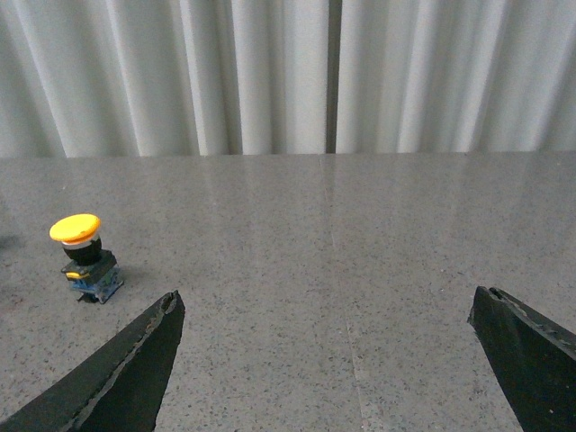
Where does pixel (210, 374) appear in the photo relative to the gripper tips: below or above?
Below

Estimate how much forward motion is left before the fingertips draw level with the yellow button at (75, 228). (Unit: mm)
179 millimeters

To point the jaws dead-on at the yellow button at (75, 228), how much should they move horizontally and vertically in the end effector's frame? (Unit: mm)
Left by 188 millimeters, down by 86 millimeters

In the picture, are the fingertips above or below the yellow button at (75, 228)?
Below

